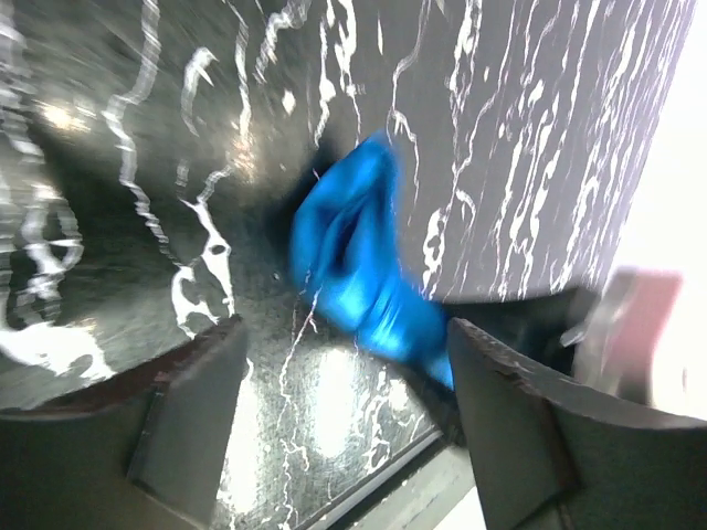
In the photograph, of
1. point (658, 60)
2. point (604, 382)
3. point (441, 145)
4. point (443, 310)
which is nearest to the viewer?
point (604, 382)

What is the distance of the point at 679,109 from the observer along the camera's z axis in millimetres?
645

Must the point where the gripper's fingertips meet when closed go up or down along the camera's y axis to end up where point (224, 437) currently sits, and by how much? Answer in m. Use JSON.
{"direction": "down", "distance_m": 0.029}

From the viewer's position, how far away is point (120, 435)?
0.066 m

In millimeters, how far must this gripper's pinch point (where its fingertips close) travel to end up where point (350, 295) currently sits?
46

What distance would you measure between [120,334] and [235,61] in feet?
0.346

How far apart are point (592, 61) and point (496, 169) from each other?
17.3cm

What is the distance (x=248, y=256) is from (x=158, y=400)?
0.108 metres

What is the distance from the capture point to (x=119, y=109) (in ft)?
0.428

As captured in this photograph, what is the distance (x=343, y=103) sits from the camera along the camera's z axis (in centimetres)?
19.3

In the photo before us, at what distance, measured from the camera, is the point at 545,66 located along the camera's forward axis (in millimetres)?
322

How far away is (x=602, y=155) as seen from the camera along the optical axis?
494 millimetres

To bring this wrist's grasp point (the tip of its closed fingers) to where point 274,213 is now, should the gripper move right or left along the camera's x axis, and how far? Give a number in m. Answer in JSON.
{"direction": "left", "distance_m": 0.033}

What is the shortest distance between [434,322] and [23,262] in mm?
171

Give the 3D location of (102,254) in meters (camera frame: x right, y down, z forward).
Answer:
(-0.083, -0.005, 0.140)

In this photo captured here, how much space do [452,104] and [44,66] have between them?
7.95 inches

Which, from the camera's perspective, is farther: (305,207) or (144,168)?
(305,207)

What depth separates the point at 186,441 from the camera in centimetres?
9.2

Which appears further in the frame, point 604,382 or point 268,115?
point 268,115

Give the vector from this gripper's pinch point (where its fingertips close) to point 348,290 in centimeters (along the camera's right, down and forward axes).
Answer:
(-0.1, -0.9, 4.5)

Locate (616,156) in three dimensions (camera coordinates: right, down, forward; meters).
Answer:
(0.331, -0.143, 0.539)

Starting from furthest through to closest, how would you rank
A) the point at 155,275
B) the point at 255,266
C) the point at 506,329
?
1. the point at 506,329
2. the point at 255,266
3. the point at 155,275

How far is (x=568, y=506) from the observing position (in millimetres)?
71

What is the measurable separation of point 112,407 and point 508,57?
11.89 inches

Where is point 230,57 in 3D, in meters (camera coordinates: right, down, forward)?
(-0.044, -0.074, 0.150)

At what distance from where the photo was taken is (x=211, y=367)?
0.353 ft

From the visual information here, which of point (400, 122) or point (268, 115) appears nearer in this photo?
point (268, 115)
